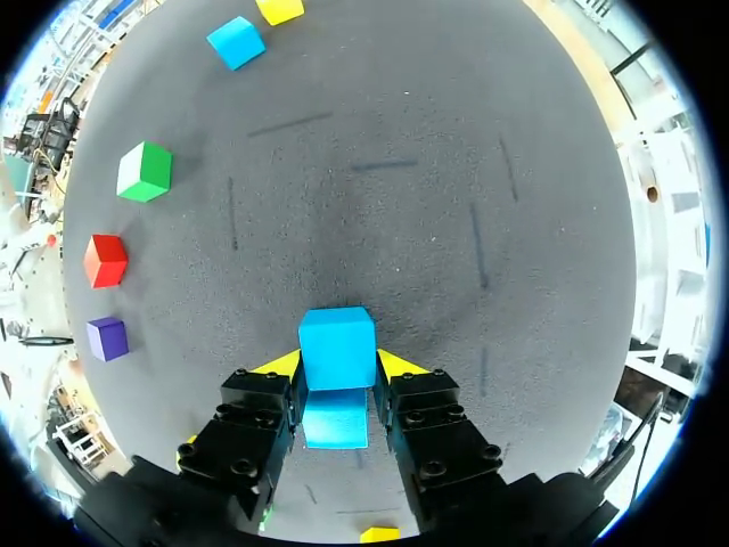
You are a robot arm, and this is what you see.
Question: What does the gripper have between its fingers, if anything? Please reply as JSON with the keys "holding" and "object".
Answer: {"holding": true, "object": "blue cube"}

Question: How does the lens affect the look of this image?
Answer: Fisheye distortion with dark corners

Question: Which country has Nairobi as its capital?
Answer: Kenya

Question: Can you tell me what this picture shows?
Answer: A wide-angle view looks down past a black gripper at a dark grey surface with colourful cubes scattered on it and a cluttered room around the edges.

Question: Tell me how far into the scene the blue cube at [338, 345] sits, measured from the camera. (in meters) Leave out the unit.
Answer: 0.087

